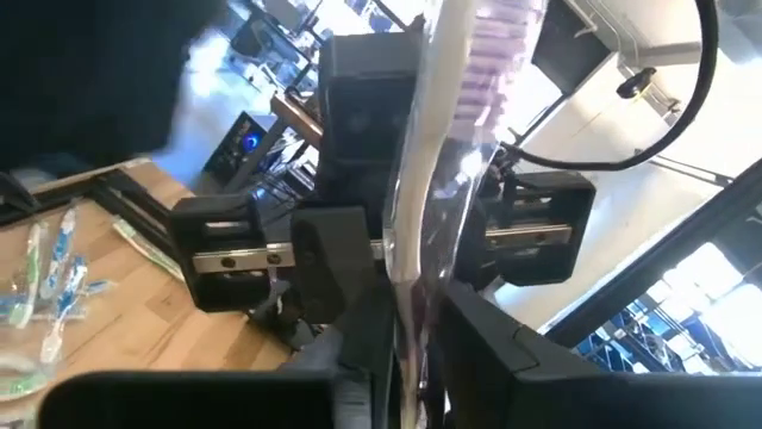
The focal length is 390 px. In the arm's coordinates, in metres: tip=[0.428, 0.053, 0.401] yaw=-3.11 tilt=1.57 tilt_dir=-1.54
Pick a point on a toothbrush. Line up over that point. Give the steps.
Toothbrush: pixel (430, 142)
Spot straight below the gripper: below the image
Gap right in the image ≈ -0.027 m
Gap up in the image ≈ -0.014 m, ignoring height (the point only appears above the landing spot because of the viewpoint)
Image right, in the arm's axes = (cos(yaw), sin(yaw)) = (cos(-3.11), sin(-3.11)) = (-1.000, -0.032)
Image up, in the arm's axes = (-sin(yaw), cos(yaw)) = (0.032, -1.000)
Move = gap right × image right + gap up × image up = -0.027 × (-1.000, -0.032) + (-0.014) × (0.032, -1.000) = (0.027, 0.015) m
Target = tip + move = (0.428, 0.053) + (0.027, 0.015) = (0.455, 0.068) m
Distance to move = √(0.027² + 0.015²) = 0.031 m
Lined up already (within 0.02 m)? 0.031 ≥ 0.02, so no
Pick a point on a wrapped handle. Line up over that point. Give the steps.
Wrapped handle: pixel (414, 312)
Spot straight below the gripper: below the image
Gap right in the image ≈ -0.002 m
Gap up in the image ≈ -0.013 m, ignoring height (the point only appears above the landing spot because of the viewpoint)
Image right, in the arm's axes = (cos(yaw), sin(yaw)) = (cos(-3.11), sin(-3.11)) = (-1.000, -0.032)
Image up, in the arm's axes = (-sin(yaw), cos(yaw)) = (0.032, -1.000)
Move = gap right × image right + gap up × image up = -0.002 × (-1.000, -0.032) + (-0.013) × (0.032, -1.000) = (0.002, 0.013) m
Target = tip + move = (0.428, 0.053) + (0.002, 0.013) = (0.430, 0.066) m
Distance to move = √(0.002² + 0.013²) = 0.013 m
Lined up already (within 0.02 m)? 0.013 < 0.02, so yes
